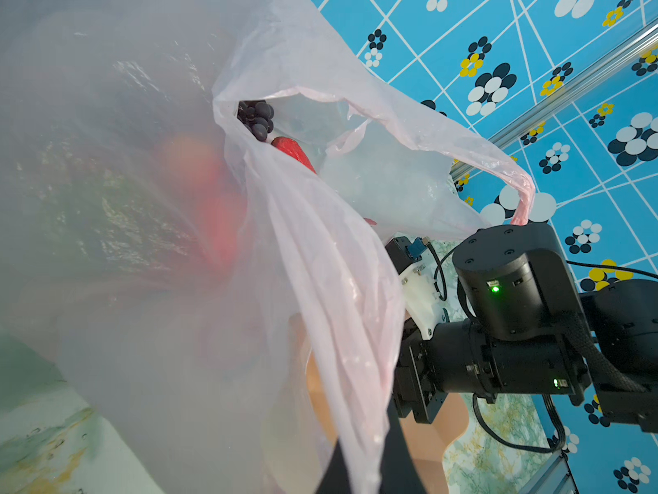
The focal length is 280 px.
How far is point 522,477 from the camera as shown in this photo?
1.497 ft

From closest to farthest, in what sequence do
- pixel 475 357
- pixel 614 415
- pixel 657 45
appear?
pixel 614 415 < pixel 475 357 < pixel 657 45

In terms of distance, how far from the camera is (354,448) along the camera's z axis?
6.5 cm

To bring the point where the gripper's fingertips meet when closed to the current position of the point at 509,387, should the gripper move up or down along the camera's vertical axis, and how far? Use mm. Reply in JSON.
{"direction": "down", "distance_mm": 55}

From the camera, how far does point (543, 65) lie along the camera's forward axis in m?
0.582

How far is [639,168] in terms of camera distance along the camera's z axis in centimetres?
51.8

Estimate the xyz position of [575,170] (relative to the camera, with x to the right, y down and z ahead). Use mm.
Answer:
(631, -181, 613)

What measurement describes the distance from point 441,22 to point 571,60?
1.220 feet

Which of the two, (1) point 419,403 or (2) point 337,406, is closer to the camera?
(2) point 337,406

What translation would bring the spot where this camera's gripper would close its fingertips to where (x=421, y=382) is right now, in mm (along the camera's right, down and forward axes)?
(65, 59, 130)

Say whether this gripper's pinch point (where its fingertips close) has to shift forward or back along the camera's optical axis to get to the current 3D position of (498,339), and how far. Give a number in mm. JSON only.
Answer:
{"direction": "forward", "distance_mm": 103}

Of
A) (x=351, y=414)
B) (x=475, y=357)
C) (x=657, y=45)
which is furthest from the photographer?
(x=657, y=45)

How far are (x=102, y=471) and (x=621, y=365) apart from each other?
0.330 m

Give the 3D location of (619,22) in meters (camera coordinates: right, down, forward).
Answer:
(0.650, -0.472, 0.500)

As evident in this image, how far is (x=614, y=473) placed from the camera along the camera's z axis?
19.94 inches

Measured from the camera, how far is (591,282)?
0.567 m

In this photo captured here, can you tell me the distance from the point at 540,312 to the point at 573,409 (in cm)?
64.7

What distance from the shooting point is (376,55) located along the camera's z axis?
0.553 m

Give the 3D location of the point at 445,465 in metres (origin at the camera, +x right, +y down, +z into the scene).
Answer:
(0.158, 0.274, 0.370)

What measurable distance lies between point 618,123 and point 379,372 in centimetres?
88.3

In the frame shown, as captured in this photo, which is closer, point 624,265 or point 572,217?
point 624,265

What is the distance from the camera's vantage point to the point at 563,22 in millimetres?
502

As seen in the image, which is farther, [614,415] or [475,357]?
[475,357]

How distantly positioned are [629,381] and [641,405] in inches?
0.57

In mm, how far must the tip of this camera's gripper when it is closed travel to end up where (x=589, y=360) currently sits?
159

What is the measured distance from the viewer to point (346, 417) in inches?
2.87
